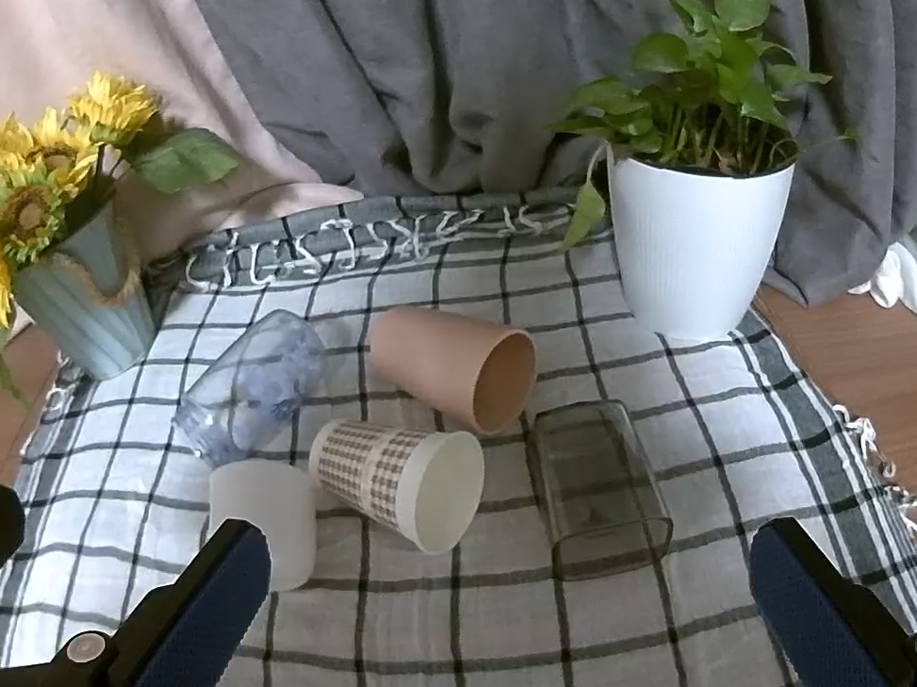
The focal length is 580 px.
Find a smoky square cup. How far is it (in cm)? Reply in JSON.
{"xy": [599, 488], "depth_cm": 35.7}
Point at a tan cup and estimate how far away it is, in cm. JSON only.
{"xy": [452, 367], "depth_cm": 36.4}
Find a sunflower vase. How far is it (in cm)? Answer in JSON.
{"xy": [89, 305], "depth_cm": 42.0}
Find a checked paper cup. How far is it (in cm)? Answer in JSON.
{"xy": [401, 478], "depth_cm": 30.2}
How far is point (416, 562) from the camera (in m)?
0.330
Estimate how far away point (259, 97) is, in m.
0.517
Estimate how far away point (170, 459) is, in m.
0.401
